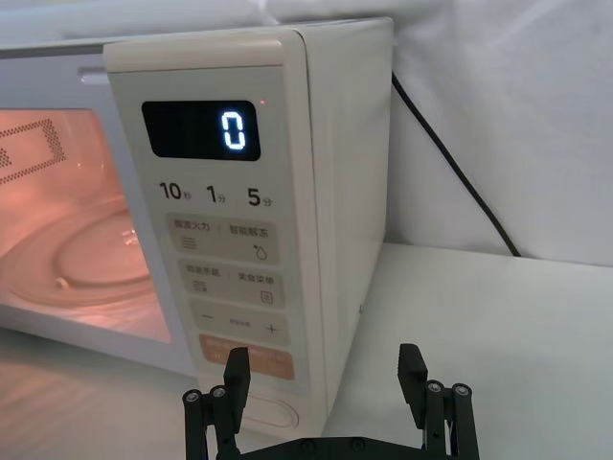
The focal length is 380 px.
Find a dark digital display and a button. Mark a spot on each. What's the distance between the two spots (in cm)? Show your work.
Dark digital display: at (205, 129), depth ≈ 15.3 cm
Button: at (228, 320), depth ≈ 20.7 cm
Gap across the image ≈ 9.0 cm
Depth gap = 20.7 − 15.3 = 5.4 cm
Straight-line distance = √(gap across the image² + depth gap²) = √(9.0² + 5.4²) = 10.5 cm
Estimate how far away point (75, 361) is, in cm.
34.1
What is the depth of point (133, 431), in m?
0.278
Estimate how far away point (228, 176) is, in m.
0.161
